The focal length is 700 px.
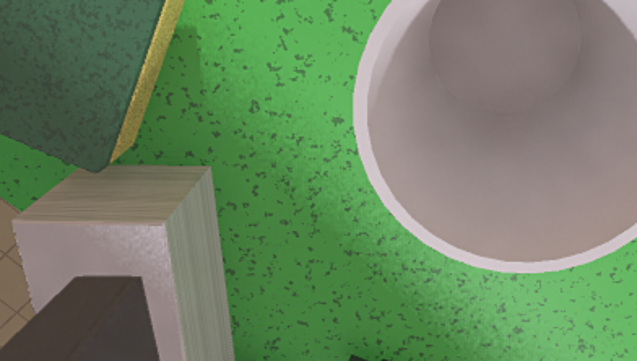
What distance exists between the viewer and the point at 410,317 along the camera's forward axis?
10.63 inches

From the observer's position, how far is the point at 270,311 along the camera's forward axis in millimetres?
279

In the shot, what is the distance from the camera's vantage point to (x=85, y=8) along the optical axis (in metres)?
0.215

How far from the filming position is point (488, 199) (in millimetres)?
184

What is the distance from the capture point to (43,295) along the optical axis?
0.768 feet

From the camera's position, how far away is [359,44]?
0.758 ft
